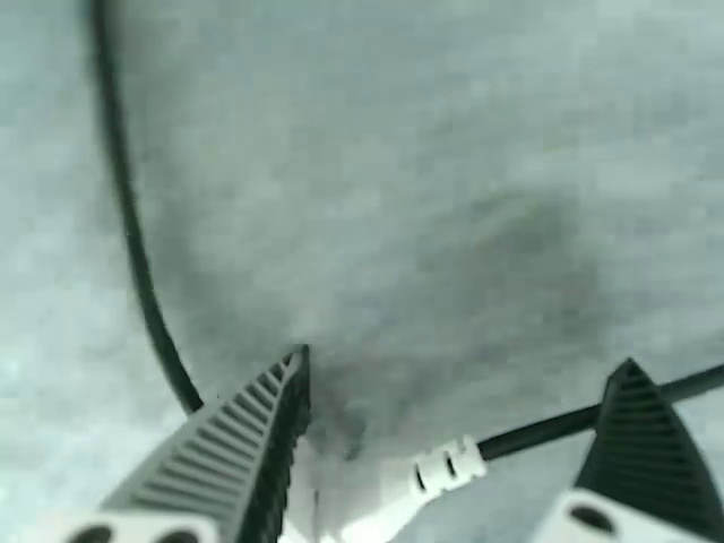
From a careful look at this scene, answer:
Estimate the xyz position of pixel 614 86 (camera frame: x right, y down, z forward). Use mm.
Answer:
(46, -33, 92)

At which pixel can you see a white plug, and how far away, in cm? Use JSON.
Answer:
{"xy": [446, 466], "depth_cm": 11.2}

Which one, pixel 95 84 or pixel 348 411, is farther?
pixel 348 411

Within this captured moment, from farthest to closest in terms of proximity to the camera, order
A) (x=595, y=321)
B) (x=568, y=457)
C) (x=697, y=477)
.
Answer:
(x=568, y=457) > (x=595, y=321) > (x=697, y=477)

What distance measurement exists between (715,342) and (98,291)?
138 millimetres

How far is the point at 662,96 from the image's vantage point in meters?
0.09

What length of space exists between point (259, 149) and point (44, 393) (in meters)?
0.07

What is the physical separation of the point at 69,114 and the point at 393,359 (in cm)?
8.0

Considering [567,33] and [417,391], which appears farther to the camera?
[417,391]

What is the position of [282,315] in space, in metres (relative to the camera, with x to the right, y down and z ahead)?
(-0.017, 0.009, 0.109)

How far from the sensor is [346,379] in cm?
11.9

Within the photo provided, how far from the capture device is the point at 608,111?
0.309 feet

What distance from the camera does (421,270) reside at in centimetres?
10.7

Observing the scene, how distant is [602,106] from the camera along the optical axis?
0.09 meters

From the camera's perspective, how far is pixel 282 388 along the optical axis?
10.2cm

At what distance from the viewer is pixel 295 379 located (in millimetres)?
109

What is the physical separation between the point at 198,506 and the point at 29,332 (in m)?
0.06

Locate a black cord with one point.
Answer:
(565, 425)

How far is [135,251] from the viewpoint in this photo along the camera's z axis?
3.91 inches
